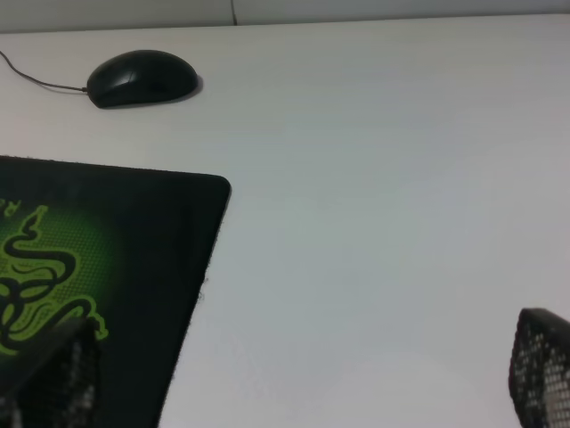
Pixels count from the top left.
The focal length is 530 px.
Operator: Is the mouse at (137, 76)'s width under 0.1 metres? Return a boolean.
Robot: true
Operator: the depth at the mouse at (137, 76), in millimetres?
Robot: 542 millimetres
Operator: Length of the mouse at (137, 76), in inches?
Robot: 4.3 inches
